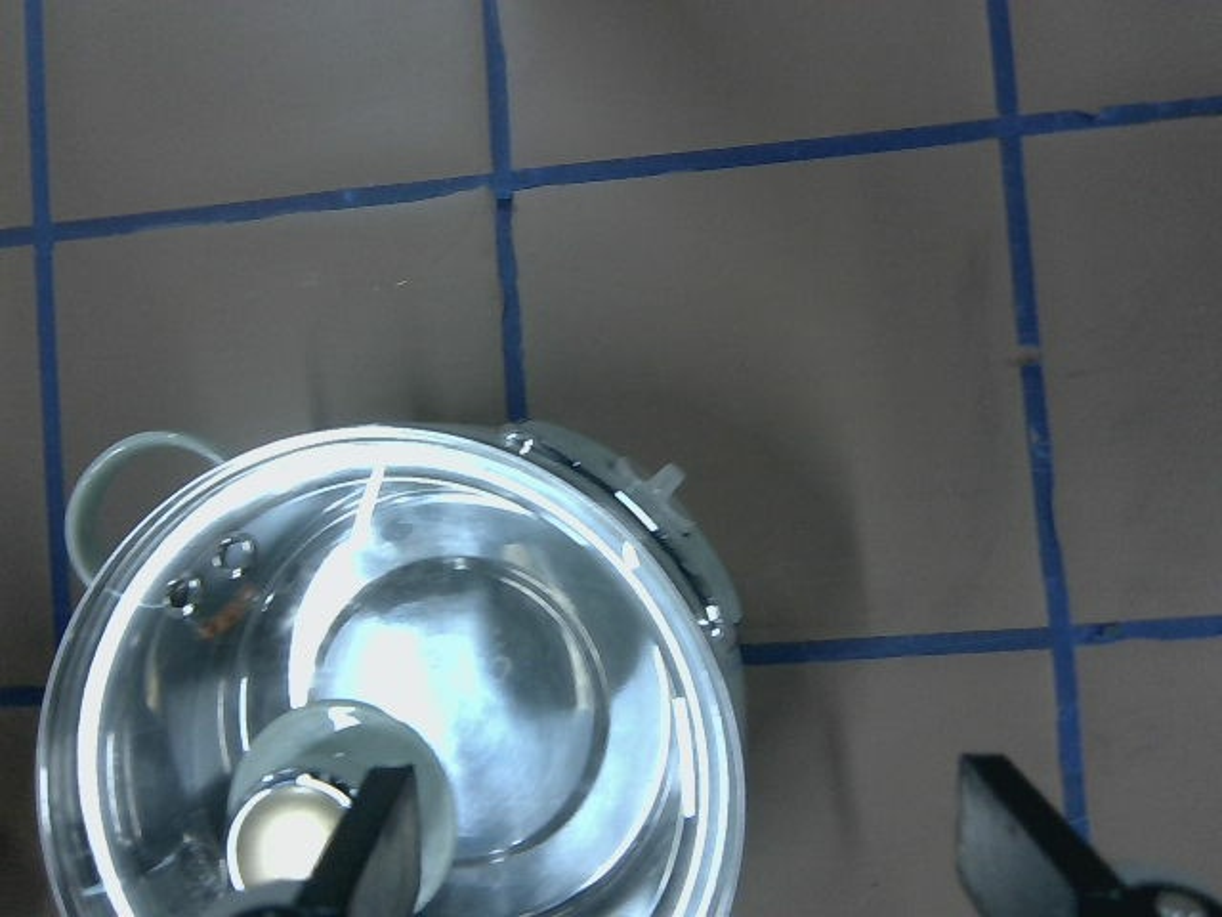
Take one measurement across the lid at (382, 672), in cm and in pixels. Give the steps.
Physical size ≈ 23.1 cm
Edge pixels: (54, 672), (718, 672)
Size in the image = 718 - 54 = 664 px
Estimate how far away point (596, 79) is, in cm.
42.9
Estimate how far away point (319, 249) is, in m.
0.440
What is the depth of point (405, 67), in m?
0.438
